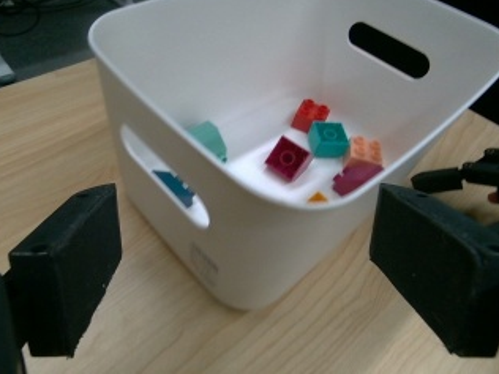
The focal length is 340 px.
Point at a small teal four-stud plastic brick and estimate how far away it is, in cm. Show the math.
Position in the image: (329, 141)
Endpoints: (308, 139), (348, 139)
Apparent span = 348 − 308 = 40 px
Actual span ≈ 3.8 cm
Distance from the camera = focal length × actual span ÷ apparent span = 340 × 3.8 ÷ 40 = 32.3 cm
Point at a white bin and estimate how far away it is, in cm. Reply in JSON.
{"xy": [220, 59], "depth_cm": 30.2}
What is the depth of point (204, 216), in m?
0.295
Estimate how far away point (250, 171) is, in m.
0.334
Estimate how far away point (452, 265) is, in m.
0.070
